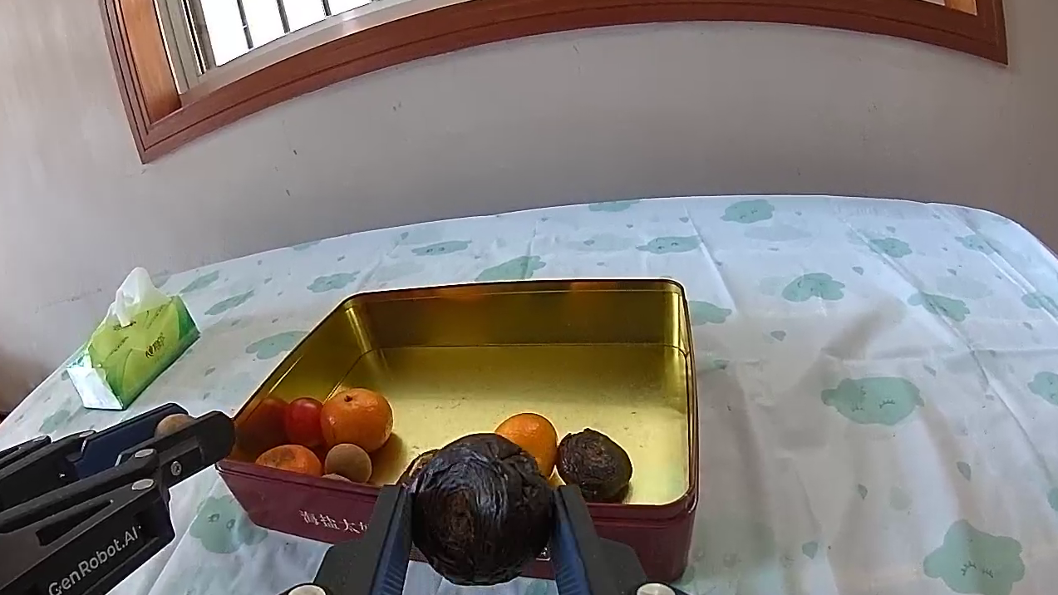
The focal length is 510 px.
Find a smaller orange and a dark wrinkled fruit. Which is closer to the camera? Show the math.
Smaller orange: at (530, 430), depth ≈ 24.1 cm
Dark wrinkled fruit: at (484, 508), depth ≈ 10.6 cm
Compare the depths: 10.6 < 24.1
Closer to the camera: dark wrinkled fruit
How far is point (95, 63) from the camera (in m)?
0.70
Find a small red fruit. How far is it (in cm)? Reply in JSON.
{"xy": [304, 410], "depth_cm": 30.0}
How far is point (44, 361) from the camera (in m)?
1.35
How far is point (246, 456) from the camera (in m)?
0.27
